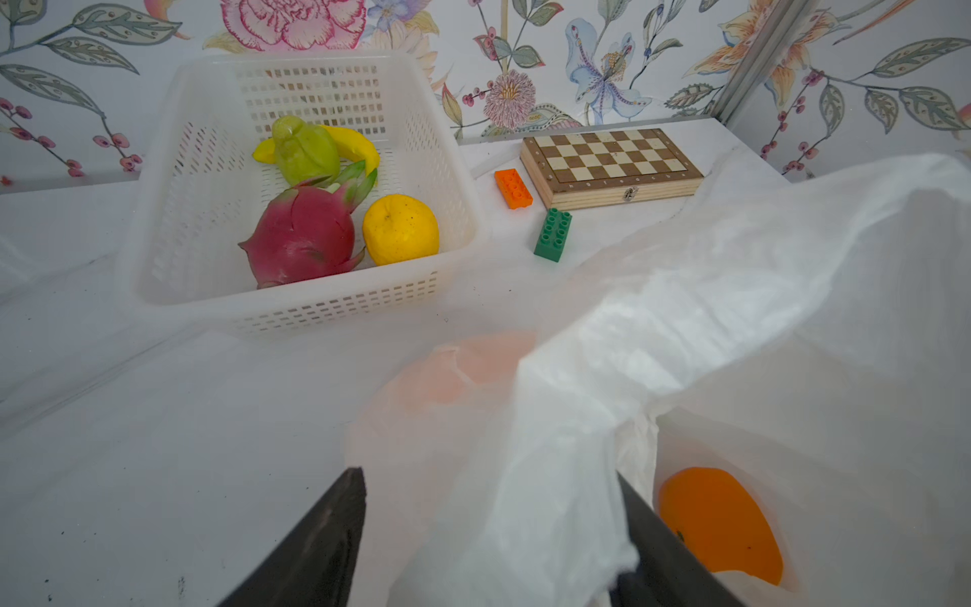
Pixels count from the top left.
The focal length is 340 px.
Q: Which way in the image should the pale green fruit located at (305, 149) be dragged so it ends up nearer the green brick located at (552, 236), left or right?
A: right
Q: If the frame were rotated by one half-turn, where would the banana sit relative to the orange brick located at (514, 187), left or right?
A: right
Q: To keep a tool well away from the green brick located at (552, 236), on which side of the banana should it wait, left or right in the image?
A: left
